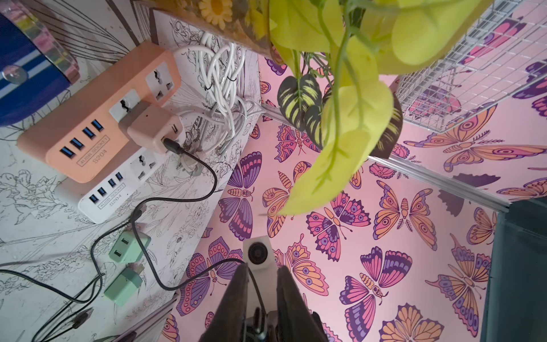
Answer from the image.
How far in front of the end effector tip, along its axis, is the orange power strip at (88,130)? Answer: 0.109 m
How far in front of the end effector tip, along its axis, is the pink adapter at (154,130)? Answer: 0.125 m
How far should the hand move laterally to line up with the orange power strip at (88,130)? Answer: left: 0.161 m
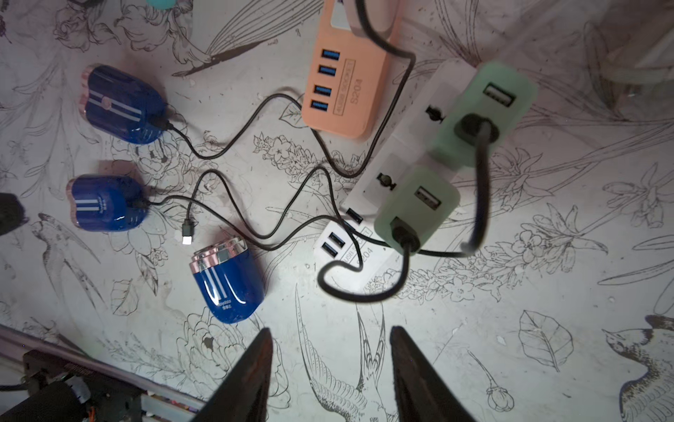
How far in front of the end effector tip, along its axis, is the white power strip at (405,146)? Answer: 0.096 m
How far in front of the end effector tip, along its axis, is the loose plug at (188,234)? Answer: 0.141 m
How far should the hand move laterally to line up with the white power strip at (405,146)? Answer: right: 0.048 m
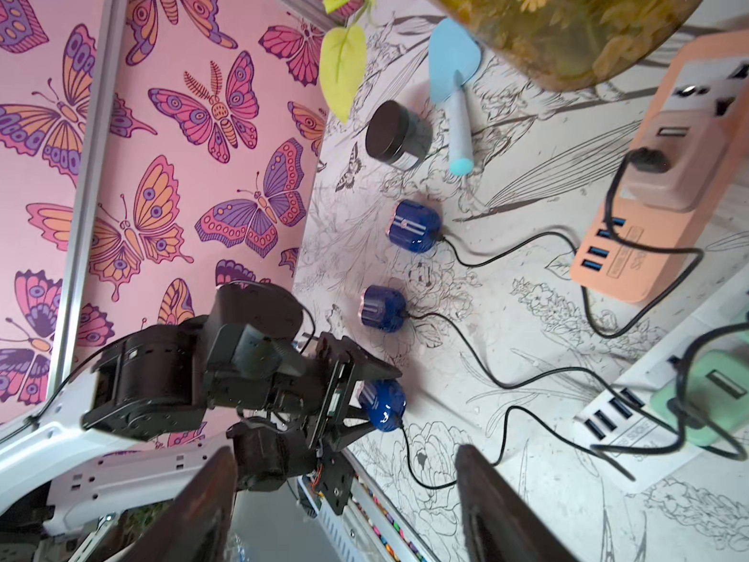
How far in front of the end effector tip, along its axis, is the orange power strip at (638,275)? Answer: 0.129 m
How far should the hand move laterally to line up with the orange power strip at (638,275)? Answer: right: 0.191 m
